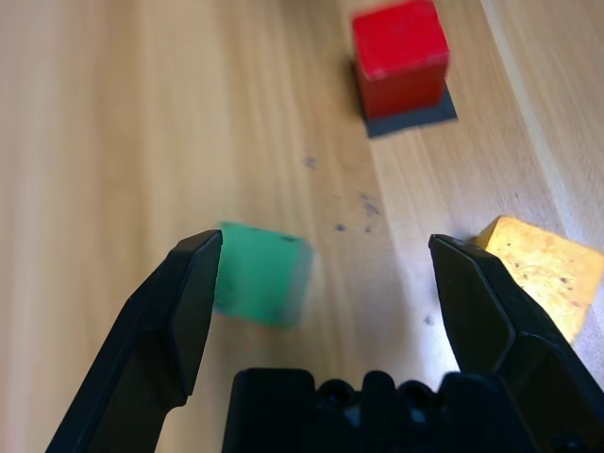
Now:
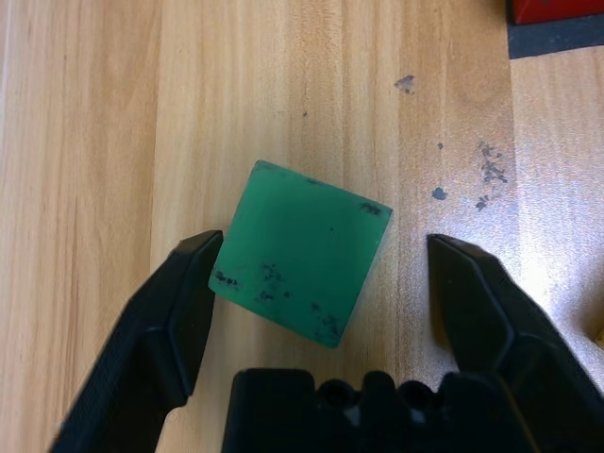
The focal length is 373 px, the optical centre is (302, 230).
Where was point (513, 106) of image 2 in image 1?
[376, 167]
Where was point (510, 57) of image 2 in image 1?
[367, 138]
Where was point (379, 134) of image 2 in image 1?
[297, 194]
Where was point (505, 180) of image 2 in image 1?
[379, 213]
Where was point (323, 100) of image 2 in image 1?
[258, 176]
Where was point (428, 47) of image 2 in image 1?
[321, 137]
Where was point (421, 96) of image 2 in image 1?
[320, 167]
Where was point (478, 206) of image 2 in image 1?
[366, 231]
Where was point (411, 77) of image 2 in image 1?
[313, 156]
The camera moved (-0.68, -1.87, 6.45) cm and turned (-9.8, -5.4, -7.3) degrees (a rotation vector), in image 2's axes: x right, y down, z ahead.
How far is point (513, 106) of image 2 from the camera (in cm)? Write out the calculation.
In image 1: (376, 167)
Lens distortion: small
Without the rotation = (376, 167) rotated by (9.8, 5.4, 7.3) degrees = (430, 110)
Parallax in x = 430 - 513 = -83 px
Pixels from centre = 430 - 302 = 128 px
Depth = (focal length * move right - pixels from centre * move ahead) / parallax = (373 * (-0.68) - 128 * 6.45) / (-83) = (-253.64 - 825.6) / (-83) = -1079.24 / (-83) = 13.0 cm
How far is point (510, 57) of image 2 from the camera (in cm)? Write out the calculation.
In image 1: (367, 138)
Lens distortion: small
Without the rotation = (367, 138) rotated by (9.8, 5.4, 7.3) degrees = (425, 76)
Parallax in x = 425 - 510 = -85 px
Pixels from centre = 425 - 302 = 123 px
Depth = (focal length * move right - pixels from centre * move ahead) / parallax = (373 * (-0.68) - 123 * 6.45) / (-85) = (-253.64 - 793.35) / (-85) = -1046.99 / (-85) = 12.3 cm
